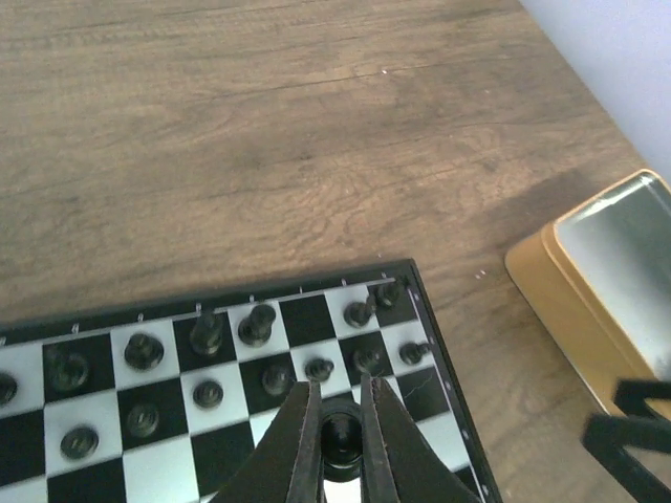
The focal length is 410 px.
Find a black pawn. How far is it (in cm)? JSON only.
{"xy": [411, 353], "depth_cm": 27.1}
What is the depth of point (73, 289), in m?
0.240
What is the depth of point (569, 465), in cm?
29.8
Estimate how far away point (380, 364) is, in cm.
26.5
